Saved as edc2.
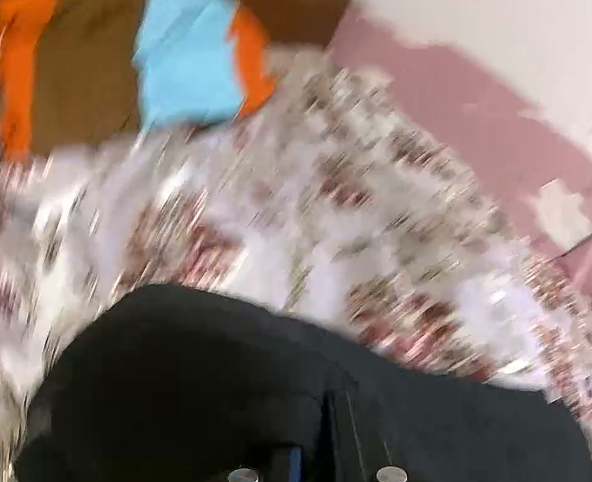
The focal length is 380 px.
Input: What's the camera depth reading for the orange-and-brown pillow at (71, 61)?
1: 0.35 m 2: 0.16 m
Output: 1
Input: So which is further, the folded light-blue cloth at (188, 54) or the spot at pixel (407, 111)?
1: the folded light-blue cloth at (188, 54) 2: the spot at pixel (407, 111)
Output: 2
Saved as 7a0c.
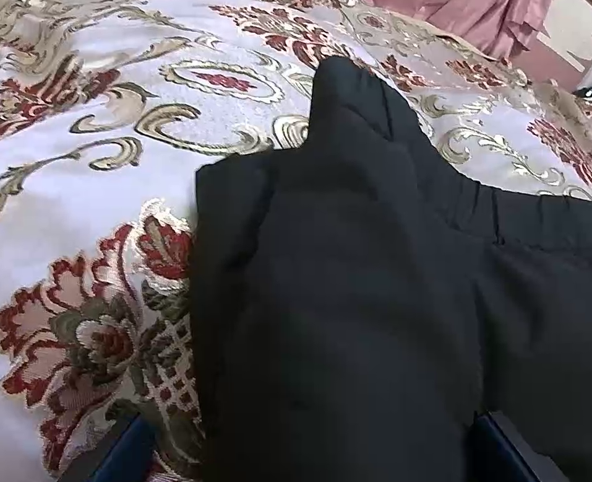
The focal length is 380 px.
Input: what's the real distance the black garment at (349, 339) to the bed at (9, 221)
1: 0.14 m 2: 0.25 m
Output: 1
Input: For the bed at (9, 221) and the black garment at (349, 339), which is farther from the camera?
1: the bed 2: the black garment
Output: 1
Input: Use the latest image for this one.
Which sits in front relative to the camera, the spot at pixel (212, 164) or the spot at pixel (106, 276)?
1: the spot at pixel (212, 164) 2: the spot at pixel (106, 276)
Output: 2
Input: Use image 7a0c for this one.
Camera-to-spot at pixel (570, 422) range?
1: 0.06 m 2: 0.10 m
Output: 2
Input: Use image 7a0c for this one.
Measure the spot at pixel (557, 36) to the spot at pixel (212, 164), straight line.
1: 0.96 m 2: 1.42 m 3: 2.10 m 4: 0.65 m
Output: 2
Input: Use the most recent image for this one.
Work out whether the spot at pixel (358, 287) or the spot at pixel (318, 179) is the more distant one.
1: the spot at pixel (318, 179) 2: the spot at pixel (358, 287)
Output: 1
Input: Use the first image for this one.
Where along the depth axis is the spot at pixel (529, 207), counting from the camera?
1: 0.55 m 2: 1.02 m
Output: 2
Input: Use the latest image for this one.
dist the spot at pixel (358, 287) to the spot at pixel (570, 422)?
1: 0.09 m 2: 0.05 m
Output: 1
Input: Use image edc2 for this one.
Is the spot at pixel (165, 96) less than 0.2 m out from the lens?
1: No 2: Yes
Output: 1
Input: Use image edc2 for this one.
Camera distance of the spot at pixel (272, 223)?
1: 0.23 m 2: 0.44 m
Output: 2
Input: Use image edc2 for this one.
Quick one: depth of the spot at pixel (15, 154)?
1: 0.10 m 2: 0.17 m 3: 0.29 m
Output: 3
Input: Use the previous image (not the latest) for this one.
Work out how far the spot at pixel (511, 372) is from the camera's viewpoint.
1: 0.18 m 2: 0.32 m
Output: 2
